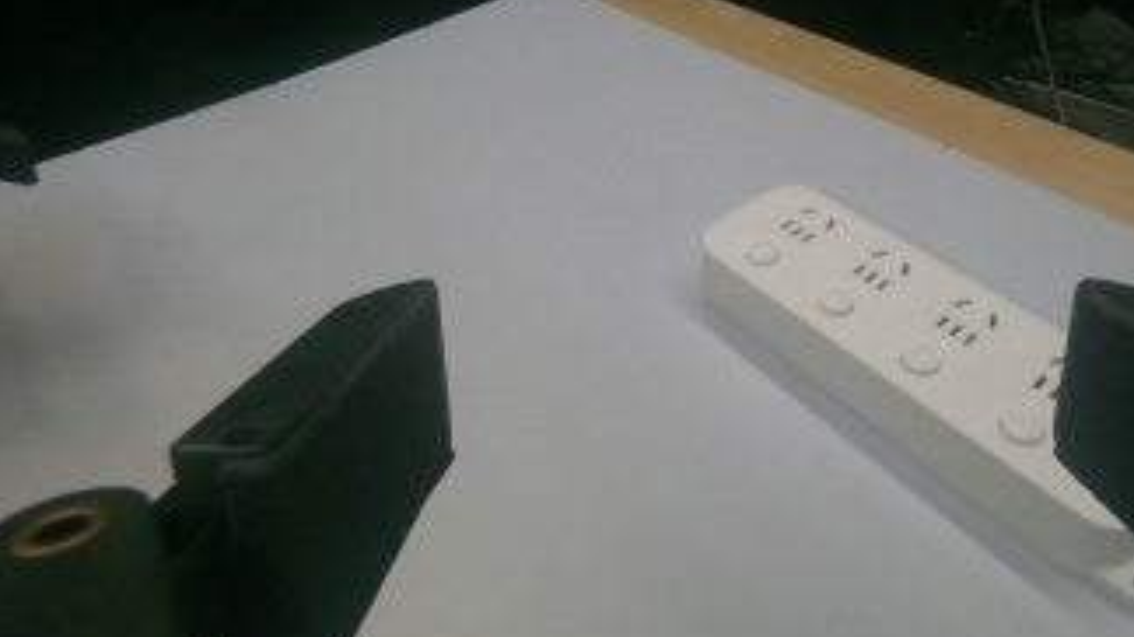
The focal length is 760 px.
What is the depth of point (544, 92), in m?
0.51
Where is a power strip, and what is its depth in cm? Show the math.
Position in the image: (925, 351)
Endpoints: (907, 449), (1015, 306)
Apparent size = √((1015 - 907)² + (449 - 306)²) = 179 px
True size ≈ 7.1 cm
Depth = focal length × true size / apparent size = 760 × 7.1 / 179 = 30.1 cm
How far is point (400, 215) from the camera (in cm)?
41.6
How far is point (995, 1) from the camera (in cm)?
180.2
